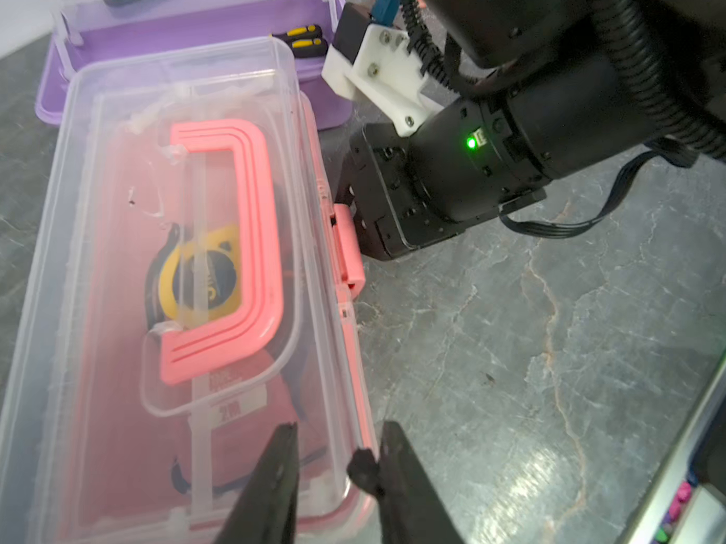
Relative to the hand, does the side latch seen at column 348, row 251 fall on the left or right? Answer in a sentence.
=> To center on the side latch seen at column 348, row 251, the arm must translate right.
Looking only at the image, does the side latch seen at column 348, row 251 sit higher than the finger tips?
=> Yep.
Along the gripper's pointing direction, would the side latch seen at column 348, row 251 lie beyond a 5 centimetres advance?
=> yep
